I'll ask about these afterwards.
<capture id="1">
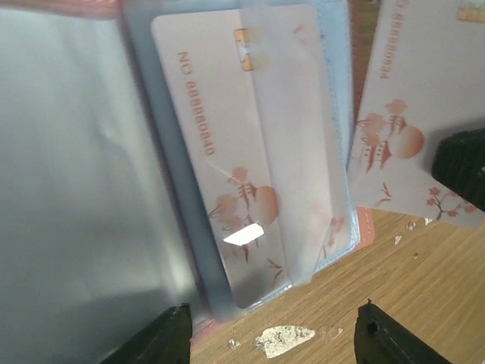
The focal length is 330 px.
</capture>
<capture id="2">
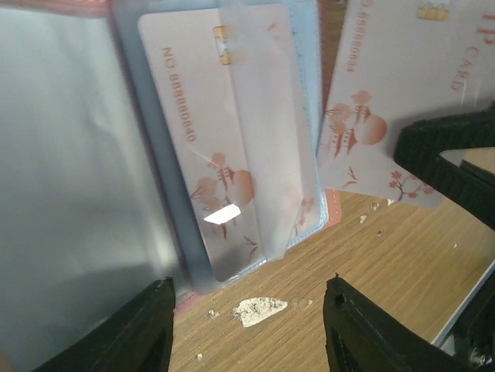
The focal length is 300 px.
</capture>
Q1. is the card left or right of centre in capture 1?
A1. right

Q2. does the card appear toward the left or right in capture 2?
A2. right

